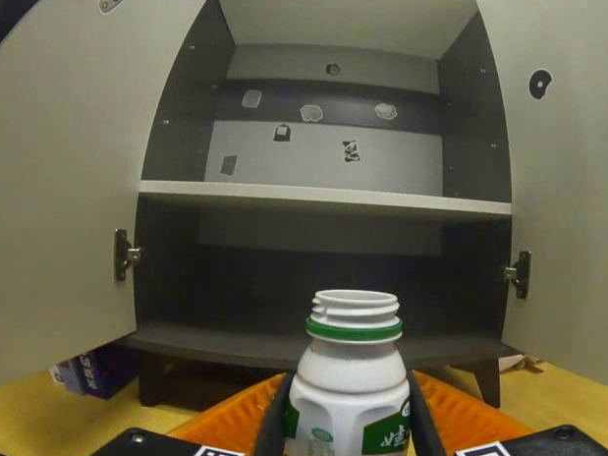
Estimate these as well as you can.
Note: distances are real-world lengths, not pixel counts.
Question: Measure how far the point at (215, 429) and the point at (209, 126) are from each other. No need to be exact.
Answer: 65 cm.

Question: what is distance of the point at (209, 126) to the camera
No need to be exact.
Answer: 62 cm.

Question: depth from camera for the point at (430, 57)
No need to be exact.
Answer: 62 cm.

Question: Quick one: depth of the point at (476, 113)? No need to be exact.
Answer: 46 cm.

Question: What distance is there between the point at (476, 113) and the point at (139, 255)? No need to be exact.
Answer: 58 cm.

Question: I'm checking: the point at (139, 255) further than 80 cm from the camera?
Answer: No.

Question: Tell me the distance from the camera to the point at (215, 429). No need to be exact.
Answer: 9 cm.

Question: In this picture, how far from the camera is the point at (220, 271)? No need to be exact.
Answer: 62 cm.

